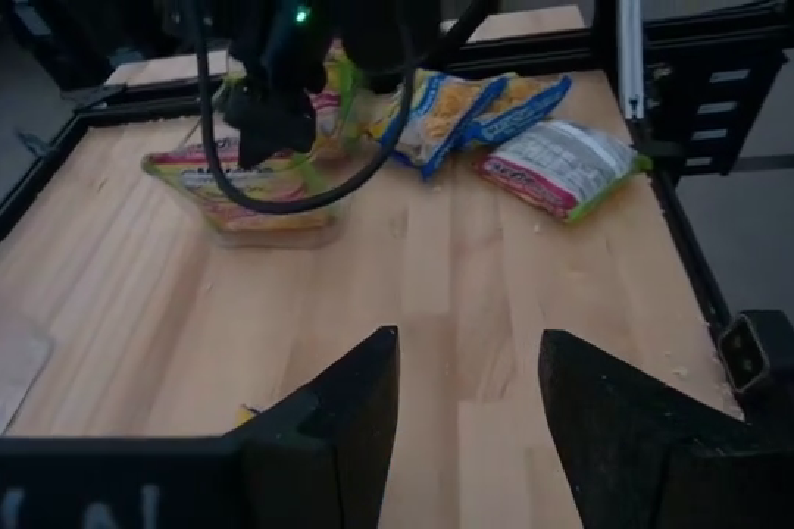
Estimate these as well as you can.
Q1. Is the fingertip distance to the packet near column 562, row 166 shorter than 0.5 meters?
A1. Yes

